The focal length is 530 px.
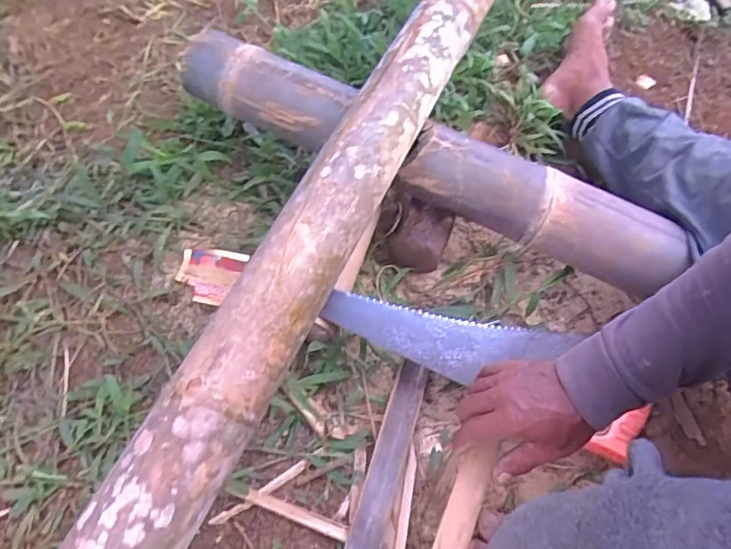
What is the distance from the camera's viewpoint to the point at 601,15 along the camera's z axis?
88.4cm

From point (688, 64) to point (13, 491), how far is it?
1204 millimetres

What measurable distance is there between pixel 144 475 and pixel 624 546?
338 millimetres

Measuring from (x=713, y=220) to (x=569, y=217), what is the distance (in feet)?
0.53

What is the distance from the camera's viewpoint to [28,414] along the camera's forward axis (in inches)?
23.48

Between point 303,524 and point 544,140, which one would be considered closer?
point 303,524

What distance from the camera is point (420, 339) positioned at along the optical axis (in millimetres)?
613

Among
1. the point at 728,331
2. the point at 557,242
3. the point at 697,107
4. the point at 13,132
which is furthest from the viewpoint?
the point at 697,107

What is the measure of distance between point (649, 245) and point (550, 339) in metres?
0.16

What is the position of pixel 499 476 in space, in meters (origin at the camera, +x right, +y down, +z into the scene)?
(0.125, 0.188, 0.491)

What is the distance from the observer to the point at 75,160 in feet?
2.55

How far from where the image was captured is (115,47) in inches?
36.65

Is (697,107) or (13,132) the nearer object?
(13,132)

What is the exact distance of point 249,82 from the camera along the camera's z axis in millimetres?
675

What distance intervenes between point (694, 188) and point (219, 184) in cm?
62.3

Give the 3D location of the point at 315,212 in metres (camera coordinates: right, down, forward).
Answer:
(-0.048, -0.060, 0.510)

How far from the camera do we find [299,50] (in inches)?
35.67

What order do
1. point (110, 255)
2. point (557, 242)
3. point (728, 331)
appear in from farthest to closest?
point (110, 255), point (557, 242), point (728, 331)

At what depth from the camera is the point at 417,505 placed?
0.57m

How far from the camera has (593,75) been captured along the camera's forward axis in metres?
0.85

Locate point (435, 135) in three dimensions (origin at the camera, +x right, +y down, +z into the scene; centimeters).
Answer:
(8.5, -17.0, 64.7)

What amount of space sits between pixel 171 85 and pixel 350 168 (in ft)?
1.59
